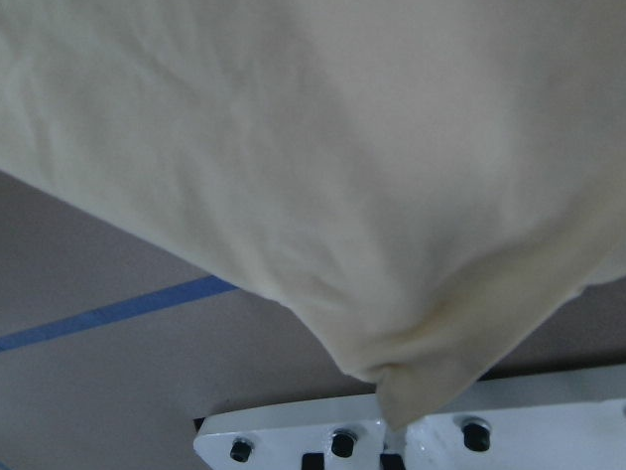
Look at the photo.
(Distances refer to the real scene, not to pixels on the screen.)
point-to-point distance the point at column 164, row 185–the point at column 489, row 102 - 122 mm.
est. distance the point at column 567, row 122 to the point at column 569, row 57 - 20 mm.
the point at column 205, row 345 depth from viewpoint - 232 mm.
the point at column 569, row 57 range from camera - 128 mm.
the point at column 216, row 355 vs the point at column 567, row 122 nearer - The point at column 567, row 122.
camera range to the point at column 489, row 102 - 140 mm.
farther from camera (the point at column 164, row 185 vs the point at column 116, row 25) - The point at column 164, row 185.
